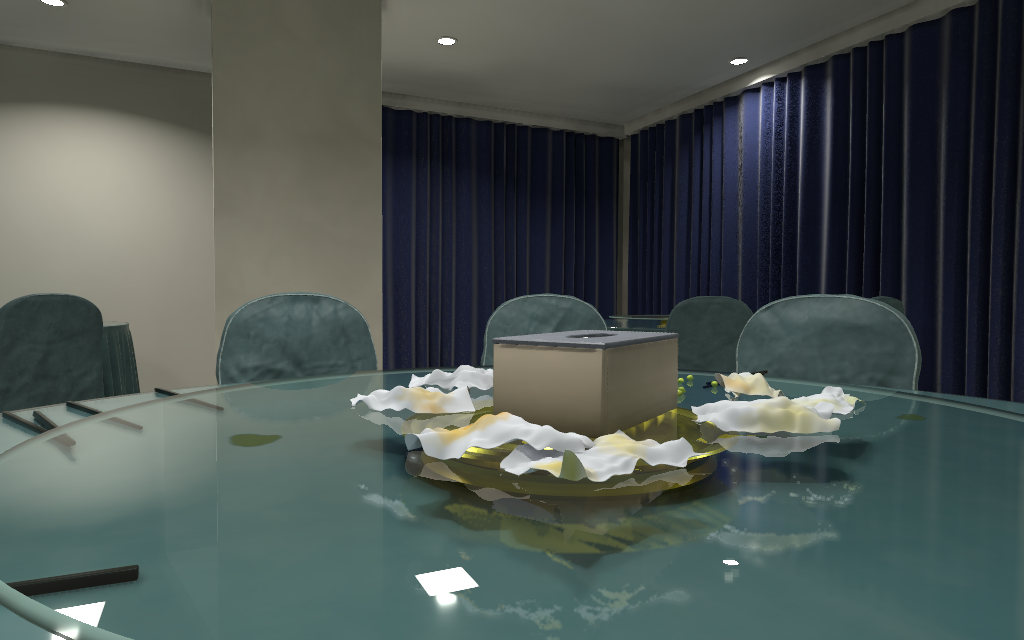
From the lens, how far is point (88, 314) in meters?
2.871

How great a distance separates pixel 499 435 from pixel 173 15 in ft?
14.258

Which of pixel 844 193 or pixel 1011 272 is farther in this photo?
pixel 844 193

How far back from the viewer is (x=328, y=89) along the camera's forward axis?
3.411 metres

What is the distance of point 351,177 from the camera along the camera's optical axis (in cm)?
347.7

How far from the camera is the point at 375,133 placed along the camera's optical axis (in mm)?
3525

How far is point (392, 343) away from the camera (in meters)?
5.380

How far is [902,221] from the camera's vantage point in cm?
376.1

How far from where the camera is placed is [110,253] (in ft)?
14.939

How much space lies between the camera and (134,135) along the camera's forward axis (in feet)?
15.066

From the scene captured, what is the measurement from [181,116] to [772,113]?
4.325 meters

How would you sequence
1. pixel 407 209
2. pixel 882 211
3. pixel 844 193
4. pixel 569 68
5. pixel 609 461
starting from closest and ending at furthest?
pixel 609 461 < pixel 882 211 < pixel 844 193 < pixel 569 68 < pixel 407 209

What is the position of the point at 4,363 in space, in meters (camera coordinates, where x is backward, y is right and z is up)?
(-2.669, -2.122, -0.182)

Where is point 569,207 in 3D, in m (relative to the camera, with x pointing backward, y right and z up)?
(-6.044, 0.544, 1.065)

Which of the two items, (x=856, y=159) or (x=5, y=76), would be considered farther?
(x=5, y=76)

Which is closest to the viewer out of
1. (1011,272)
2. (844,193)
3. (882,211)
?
(1011,272)

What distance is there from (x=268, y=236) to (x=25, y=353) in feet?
3.790

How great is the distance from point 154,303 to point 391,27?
8.614ft

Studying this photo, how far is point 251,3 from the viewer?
323.7 cm

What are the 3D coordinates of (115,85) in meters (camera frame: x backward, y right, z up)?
(-4.533, -2.815, 1.665)

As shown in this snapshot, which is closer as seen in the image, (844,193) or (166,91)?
(844,193)

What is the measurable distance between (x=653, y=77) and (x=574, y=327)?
11.525 feet

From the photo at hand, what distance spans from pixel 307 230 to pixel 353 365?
187.7 centimetres
